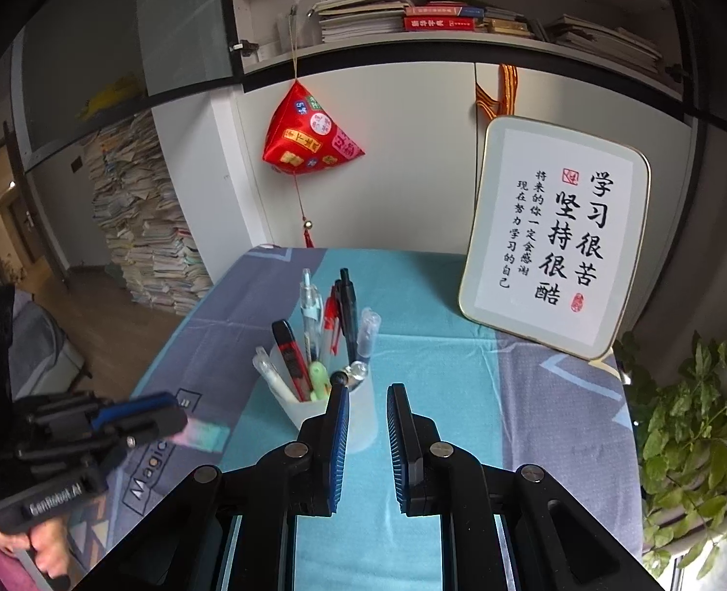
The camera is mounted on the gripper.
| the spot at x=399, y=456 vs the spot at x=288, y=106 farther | the spot at x=288, y=106 |
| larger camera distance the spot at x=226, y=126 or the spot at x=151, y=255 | the spot at x=151, y=255 |
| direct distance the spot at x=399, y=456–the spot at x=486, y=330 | 11 inches |
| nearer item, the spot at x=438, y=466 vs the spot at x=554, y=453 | the spot at x=438, y=466 |
